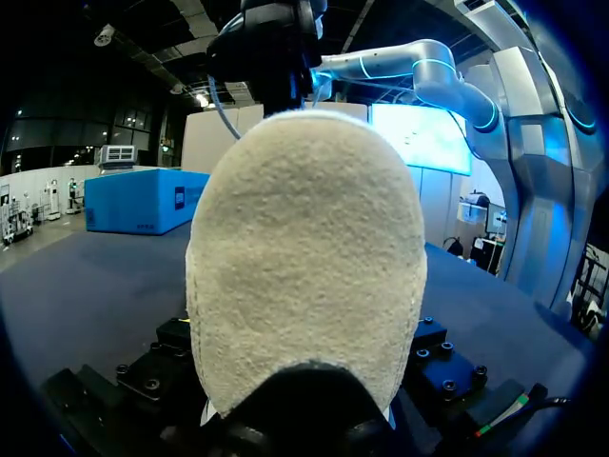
How far does the camera sit from the shoe seen at (304, 248)?
Approx. 4.5 cm
How far does the camera sit from pixel (446, 147)?
Approx. 141.2 cm
How far does the camera sit from pixel (144, 249)?
Approx. 26.6 cm
